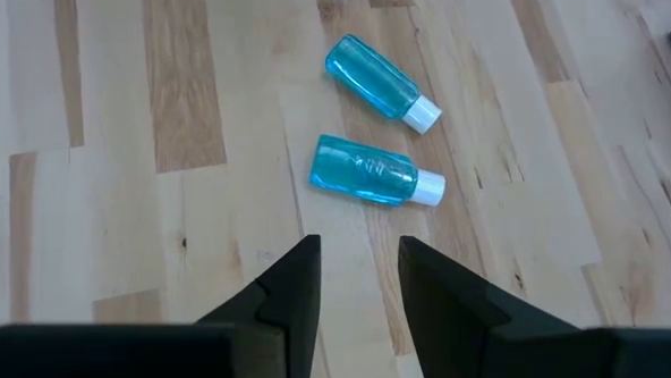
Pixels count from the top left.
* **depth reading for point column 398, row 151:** 27.4 centimeters
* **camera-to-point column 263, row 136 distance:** 26.0 centimeters
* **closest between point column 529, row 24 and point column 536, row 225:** point column 536, row 225
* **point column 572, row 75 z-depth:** 31.9 centimeters
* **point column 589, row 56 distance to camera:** 32.8 centimeters
